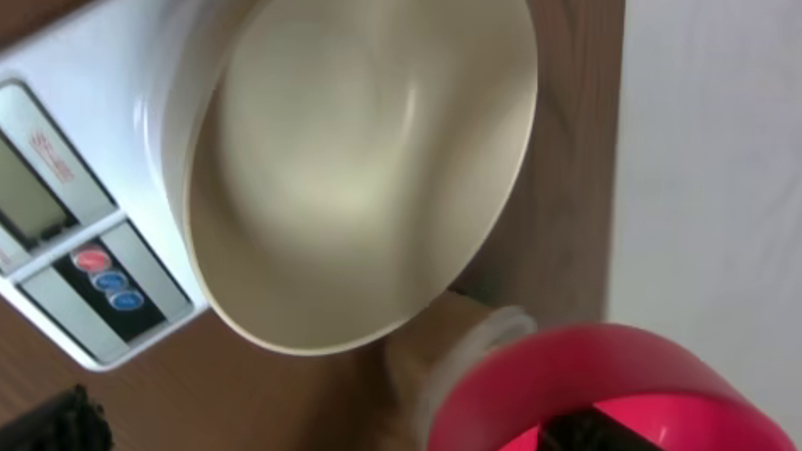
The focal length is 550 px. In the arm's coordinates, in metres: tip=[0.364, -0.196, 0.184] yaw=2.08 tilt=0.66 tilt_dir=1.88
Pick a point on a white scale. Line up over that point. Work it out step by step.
White scale: at (17, 156)
Spot straight below the gripper: (54, 123)
Offset right in the image ≈ -0.015 m
Offset up in the image ≈ -0.011 m
Image right, in the arm's axes = (cos(yaw), sin(yaw)) = (cos(2.08), sin(2.08)) = (-0.487, 0.873)
Image up, in the arm's axes = (-sin(yaw), cos(yaw)) = (-0.873, -0.487)
Move = offset right × image right + offset up × image up = -0.015 × (-0.487, 0.873) + (-0.011) × (-0.873, -0.487) = (0.017, -0.008) m
New position = tip + move = (0.364, -0.196) + (0.017, -0.008) = (0.381, -0.204) m
Length of the move = √(0.017² + (-0.008)²) = 0.019 m
Lined up to begin with (within 0.02 m)? 0.019 < 0.02, so yes
